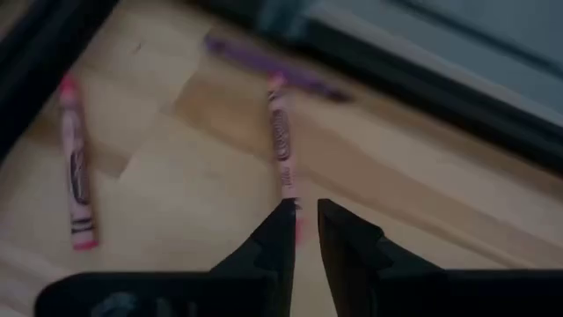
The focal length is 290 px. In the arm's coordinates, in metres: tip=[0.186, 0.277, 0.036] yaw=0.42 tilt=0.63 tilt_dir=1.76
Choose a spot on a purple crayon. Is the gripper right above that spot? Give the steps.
Purple crayon: at (273, 69)
Where the gripper would land: (290, 217)
Offset right in the picture ~ -0.010 m
Offset up in the picture ~ 0.085 m
Picture right, in the arm's axes = (cos(yaw), sin(yaw)) = (cos(0.42), sin(0.42)) = (0.913, 0.408)
Picture up, in the arm's axes = (-sin(yaw), cos(yaw)) = (-0.408, 0.913)
Move = offset right * picture right + offset up * picture up = -0.010 * (0.913, 0.408) + 0.085 * (-0.408, 0.913) = (-0.044, 0.074) m
New position = tip + move = (0.186, 0.277) + (-0.044, 0.074) = (0.142, 0.351) m
Distance to move = sqrt((-0.044)**2 + 0.074**2) = 0.086 m
Lined up (within 0.02 m)? 0.086 >= 0.02, so no
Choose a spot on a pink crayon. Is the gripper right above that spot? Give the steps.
Pink crayon: at (282, 144)
Where the gripper would land: (290, 217)
Offset right in the picture ~ -0.004 m
Offset up in the picture ~ 0.039 m
Picture right, in the arm's axes = (cos(yaw), sin(yaw)) = (cos(0.42), sin(0.42)) = (0.913, 0.408)
Picture up, in the arm's axes = (-sin(yaw), cos(yaw)) = (-0.408, 0.913)
Move = offset right * picture right + offset up * picture up = -0.004 * (0.913, 0.408) + 0.039 * (-0.408, 0.913) = (-0.020, 0.034) m
New position = tip + move = (0.186, 0.277) + (-0.020, 0.034) = (0.166, 0.311) m
Distance to move = sqrt((-0.020)**2 + 0.034**2) = 0.039 m
Lined up (within 0.02 m)? 0.039 >= 0.02, so no
